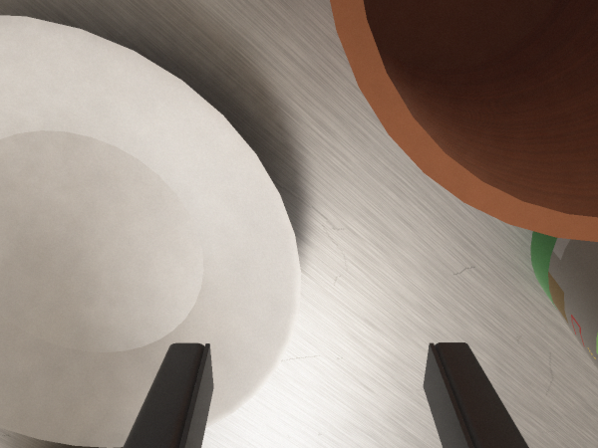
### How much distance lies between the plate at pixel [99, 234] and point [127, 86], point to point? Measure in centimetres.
They're about 6 centimetres apart.

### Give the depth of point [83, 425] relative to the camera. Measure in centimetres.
Depth: 19 centimetres.

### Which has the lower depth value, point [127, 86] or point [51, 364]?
Looks like point [127, 86].

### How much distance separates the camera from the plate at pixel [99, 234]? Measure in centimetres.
Approximately 17 centimetres.

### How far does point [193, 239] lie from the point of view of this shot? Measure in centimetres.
That's 17 centimetres.

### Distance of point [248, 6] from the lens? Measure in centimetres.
That's 14 centimetres.

